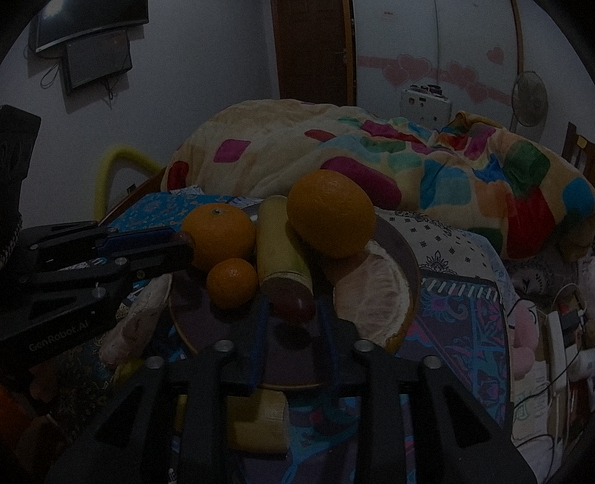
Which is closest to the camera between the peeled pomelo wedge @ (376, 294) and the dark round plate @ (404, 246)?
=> peeled pomelo wedge
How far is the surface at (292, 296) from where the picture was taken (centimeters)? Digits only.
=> 12.9
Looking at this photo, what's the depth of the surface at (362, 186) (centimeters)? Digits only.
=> 36.1
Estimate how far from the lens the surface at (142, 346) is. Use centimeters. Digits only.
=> 12.0
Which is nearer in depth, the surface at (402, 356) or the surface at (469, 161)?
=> surface at (402, 356)
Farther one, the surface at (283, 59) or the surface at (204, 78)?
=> surface at (283, 59)
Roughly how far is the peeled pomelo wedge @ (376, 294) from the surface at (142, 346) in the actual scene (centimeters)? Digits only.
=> 15.4
